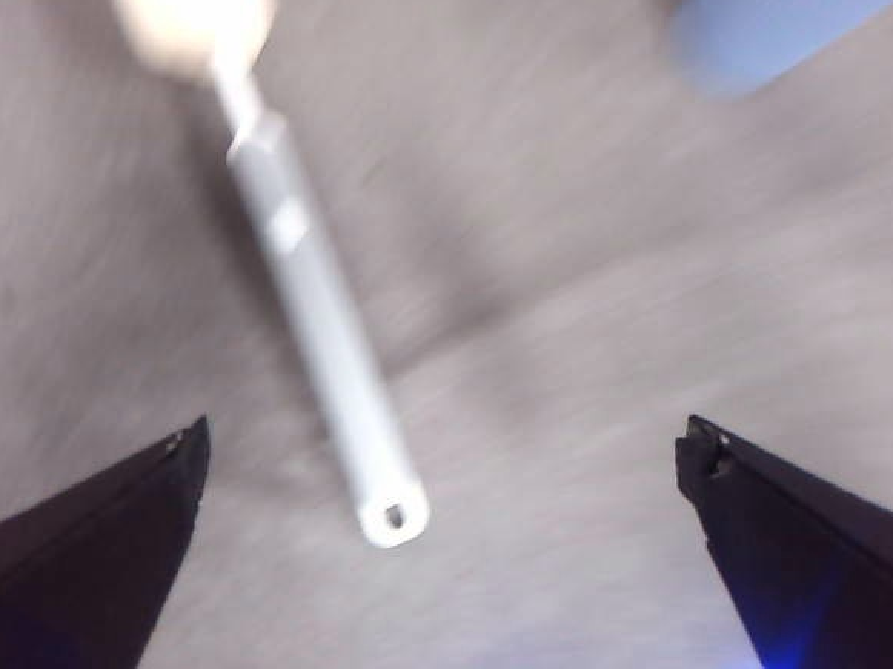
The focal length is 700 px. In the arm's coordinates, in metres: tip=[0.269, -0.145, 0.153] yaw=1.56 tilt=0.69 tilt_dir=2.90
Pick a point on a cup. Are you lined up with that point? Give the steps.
Cup: pixel (783, 9)
Where the gripper would land if it went straight down: (379, 500)
Offset right in the image ≈ 0.146 m
Offset up in the image ≈ 0.183 m
Image right, in the arm's axes = (cos(yaw), sin(yaw)) = (cos(1.56), sin(1.56)) = (0.011, 1.000)
Image up, in the arm's axes = (-sin(yaw), cos(yaw)) = (-1.000, 0.011)
Move = offset right * image right + offset up * image up = 0.146 * (0.011, 1.000) + 0.183 * (-1.000, 0.011) = (-0.181, 0.148) m
Target = tip + move = (0.269, -0.145) + (-0.181, 0.148) = (0.088, 0.003) m
Length of the move = sqrt((-0.181)^2 + 0.148^2) = 0.234 m
Lined up (within 0.02 m)? 0.234 >= 0.02, so no
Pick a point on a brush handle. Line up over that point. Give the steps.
Brush handle: pixel (322, 348)
Where the gripper would land if it went straight down: (379, 500)
Offset right in the image ≈ -0.025 m
Offset up in the image ≈ 0.056 m
Image right, in the arm's axes = (cos(yaw), sin(yaw)) = (cos(1.56), sin(1.56)) = (0.011, 1.000)
Image up, in the arm's axes = (-sin(yaw), cos(yaw)) = (-1.000, 0.011)
Move = offset right * image right + offset up * image up = -0.025 * (0.011, 1.000) + 0.056 * (-1.000, 0.011) = (-0.056, -0.024) m
Target = tip + move = (0.269, -0.145) + (-0.056, -0.024) = (0.213, -0.169) m
Length of the move = sqrt((-0.056)^2 + (-0.024)^2) = 0.061 m
Lined up already (within 0.02 m)? 0.061 >= 0.02, so no
